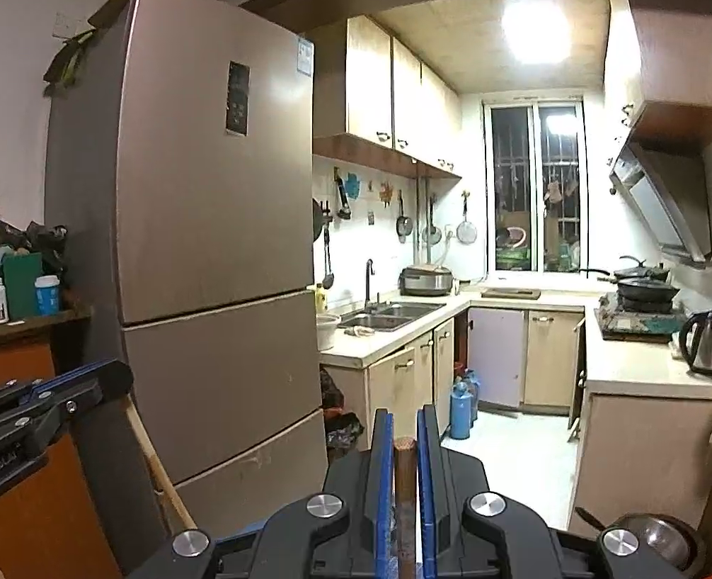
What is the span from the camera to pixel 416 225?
3.311 m

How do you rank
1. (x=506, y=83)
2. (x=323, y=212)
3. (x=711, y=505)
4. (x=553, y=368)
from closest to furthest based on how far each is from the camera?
(x=711, y=505) < (x=323, y=212) < (x=553, y=368) < (x=506, y=83)

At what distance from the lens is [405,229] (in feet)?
10.455

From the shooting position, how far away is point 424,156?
247.9 centimetres

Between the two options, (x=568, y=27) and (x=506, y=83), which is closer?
(x=568, y=27)

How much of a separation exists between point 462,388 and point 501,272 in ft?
3.855

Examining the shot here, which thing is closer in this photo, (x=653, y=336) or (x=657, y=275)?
(x=653, y=336)

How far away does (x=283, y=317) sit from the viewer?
42.94 inches

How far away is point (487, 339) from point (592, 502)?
1641mm

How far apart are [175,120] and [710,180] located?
195.4 cm

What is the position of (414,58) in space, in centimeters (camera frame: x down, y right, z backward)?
(-136.6, 31.4, -230.6)

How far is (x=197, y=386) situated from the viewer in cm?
86.6

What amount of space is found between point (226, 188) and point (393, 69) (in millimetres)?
1552

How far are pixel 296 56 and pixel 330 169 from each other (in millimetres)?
1317

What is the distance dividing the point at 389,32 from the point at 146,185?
5.954 feet

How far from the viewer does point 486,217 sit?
10.591 ft

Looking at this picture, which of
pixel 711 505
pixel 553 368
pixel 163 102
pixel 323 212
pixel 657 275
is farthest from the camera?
pixel 553 368

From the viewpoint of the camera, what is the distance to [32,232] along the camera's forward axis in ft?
2.661

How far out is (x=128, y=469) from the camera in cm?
84.2

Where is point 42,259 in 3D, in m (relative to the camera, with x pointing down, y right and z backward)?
(-0.075, -0.717, -0.804)

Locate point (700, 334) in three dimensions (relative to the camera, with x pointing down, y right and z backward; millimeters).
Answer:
(142, 1148, -1125)

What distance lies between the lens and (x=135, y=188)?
2.399ft

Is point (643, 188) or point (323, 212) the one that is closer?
point (643, 188)
